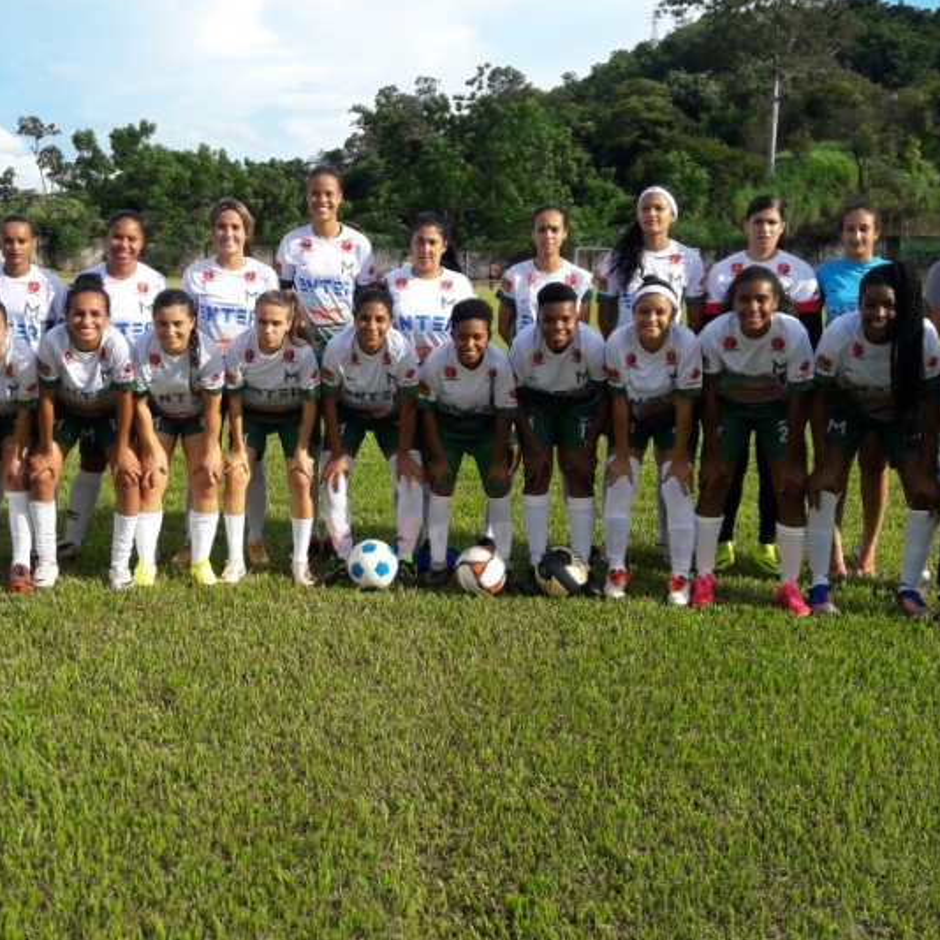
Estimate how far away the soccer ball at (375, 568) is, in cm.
491.0
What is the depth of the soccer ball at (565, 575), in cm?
483.2
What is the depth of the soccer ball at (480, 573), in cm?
484.0
